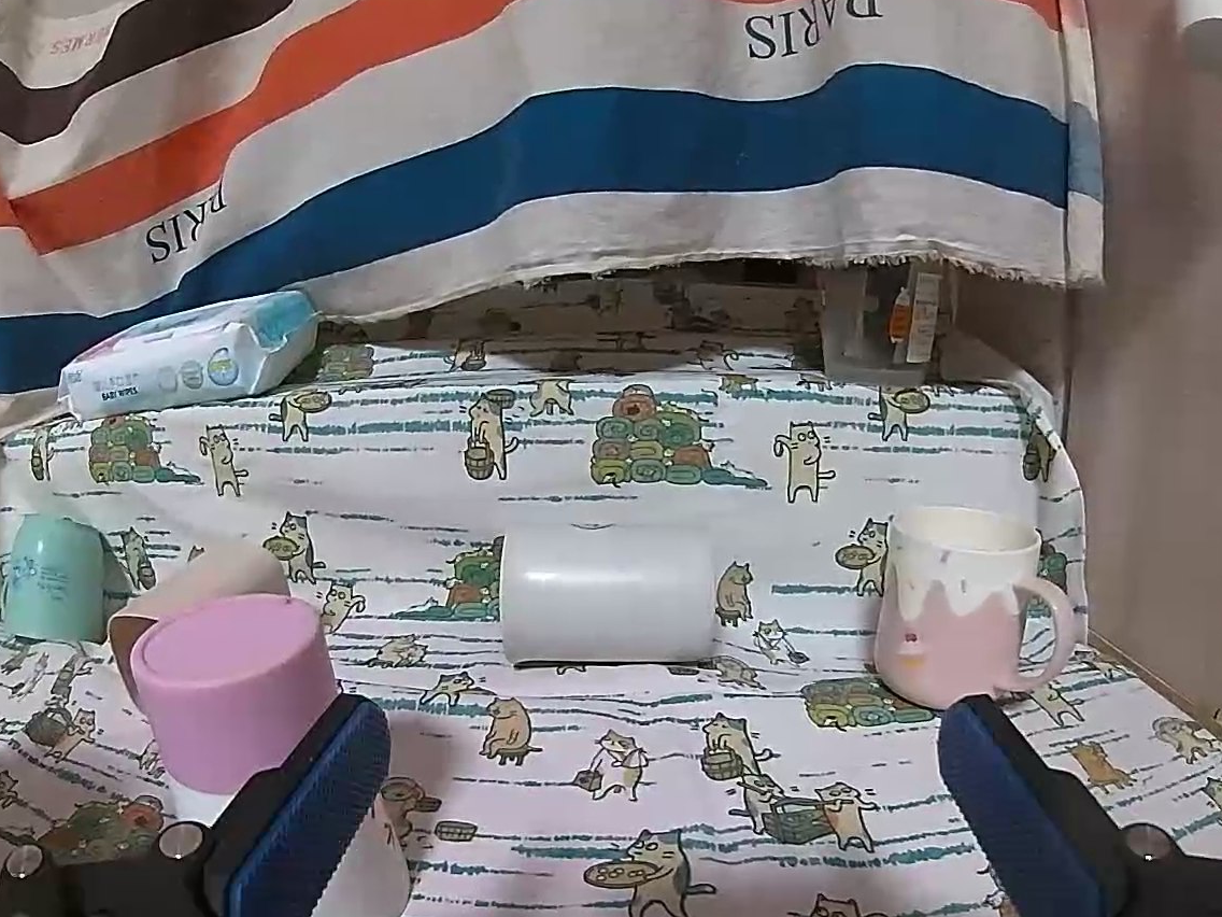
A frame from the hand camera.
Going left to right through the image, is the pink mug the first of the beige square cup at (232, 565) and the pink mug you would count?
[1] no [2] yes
1
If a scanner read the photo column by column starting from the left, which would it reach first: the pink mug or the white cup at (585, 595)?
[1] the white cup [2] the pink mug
1
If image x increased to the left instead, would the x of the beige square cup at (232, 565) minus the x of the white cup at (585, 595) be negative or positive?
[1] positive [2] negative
1
